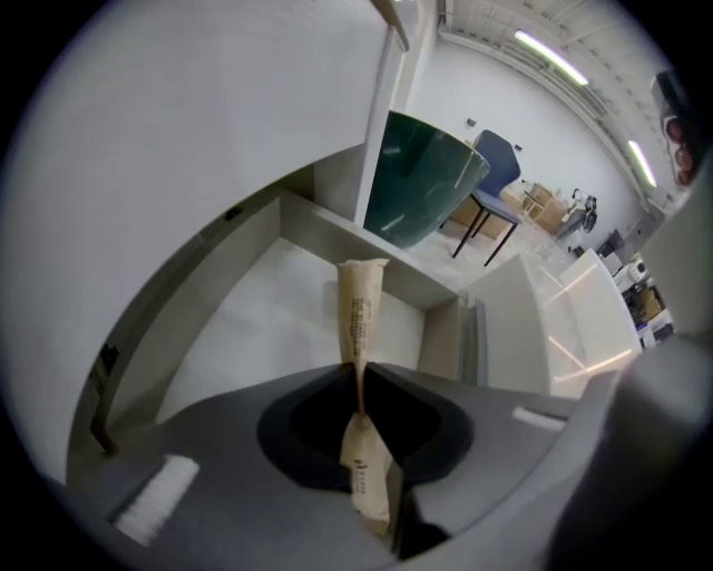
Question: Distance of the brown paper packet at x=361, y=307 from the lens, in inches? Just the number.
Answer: 4.0

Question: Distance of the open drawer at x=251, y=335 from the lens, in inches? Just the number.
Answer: 5.9

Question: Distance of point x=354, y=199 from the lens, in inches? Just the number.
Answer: 6.1

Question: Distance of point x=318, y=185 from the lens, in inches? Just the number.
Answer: 6.9

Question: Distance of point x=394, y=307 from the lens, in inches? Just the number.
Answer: 8.2

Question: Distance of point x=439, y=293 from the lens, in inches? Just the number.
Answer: 7.3

